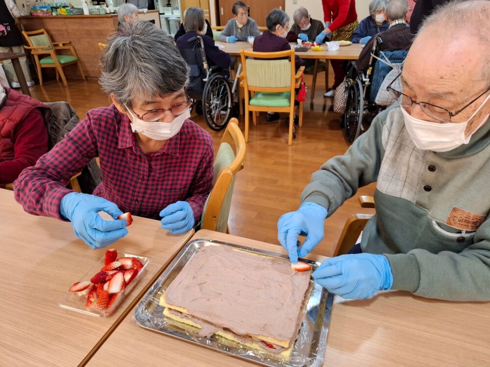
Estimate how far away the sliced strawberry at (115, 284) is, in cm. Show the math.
Edge pixels: (123, 273), (107, 291)
Actual span ≈ 5.7 cm
Span in the image = √((123 - 107)² + (291 - 273)²) = 24 px
Focal length ≈ 320 px
Depth = focal length × actual span / span in the image = 320 × 5.7 / 24 = 76.0 cm
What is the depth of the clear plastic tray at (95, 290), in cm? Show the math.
Edge pixels: (60, 306), (149, 259)
Actual span ≈ 23.8 cm
Span in the image = √((149 - 60)² + (306 - 259)²) = 101 px
Depth = focal length × actual span / span in the image = 320 × 23.8 / 101 = 75.4 cm
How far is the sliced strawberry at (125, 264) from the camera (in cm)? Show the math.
Edge pixels: (117, 261), (132, 261)
Actual span ≈ 3.9 cm
Span in the image = 132 - 117 = 15 px
Depth = focal length × actual span / span in the image = 320 × 3.9 / 15 = 83.2 cm
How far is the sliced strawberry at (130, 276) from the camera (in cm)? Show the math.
Edge pixels: (137, 269), (125, 284)
Actual span ≈ 4.7 cm
Span in the image = √((137 - 125)² + (284 - 269)²) = 19 px
Depth = focal length × actual span / span in the image = 320 × 4.7 / 19 = 79.2 cm
